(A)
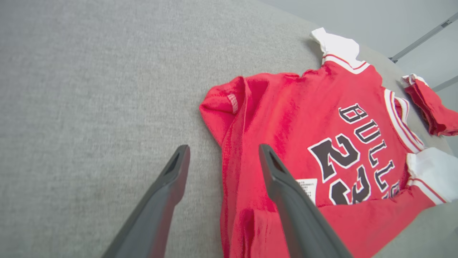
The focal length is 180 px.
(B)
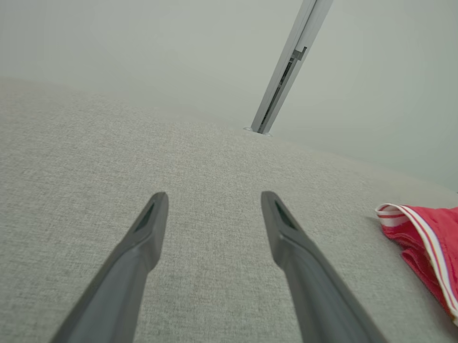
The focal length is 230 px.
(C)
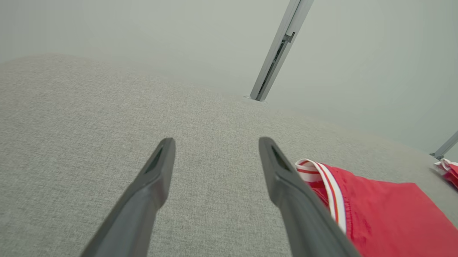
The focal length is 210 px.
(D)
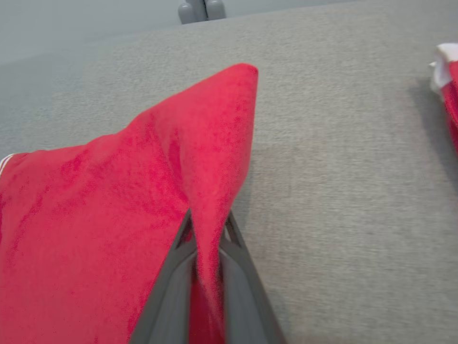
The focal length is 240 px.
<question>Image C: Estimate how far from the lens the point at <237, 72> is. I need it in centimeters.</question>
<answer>about 80 cm</answer>
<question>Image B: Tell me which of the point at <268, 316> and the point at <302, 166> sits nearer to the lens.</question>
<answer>the point at <268, 316></answer>
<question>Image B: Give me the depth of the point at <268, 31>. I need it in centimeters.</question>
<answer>about 64 cm</answer>
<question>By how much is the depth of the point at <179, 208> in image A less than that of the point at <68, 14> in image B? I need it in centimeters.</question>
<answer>44 cm</answer>
